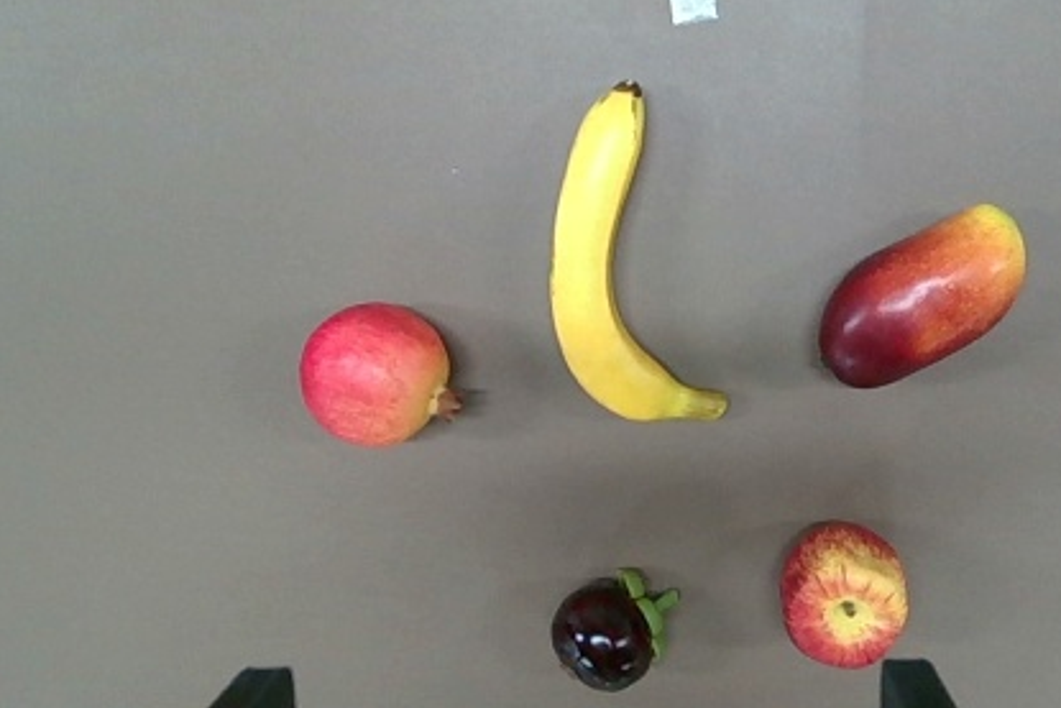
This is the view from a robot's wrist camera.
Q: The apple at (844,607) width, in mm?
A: The breadth of the apple at (844,607) is about 66 mm.
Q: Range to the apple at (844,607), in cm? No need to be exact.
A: Along the camera's viewing axis, the apple at (844,607) is 52 cm out.
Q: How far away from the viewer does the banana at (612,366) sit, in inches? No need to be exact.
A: Looking through the camera, the banana at (612,366) is about 21 in away.
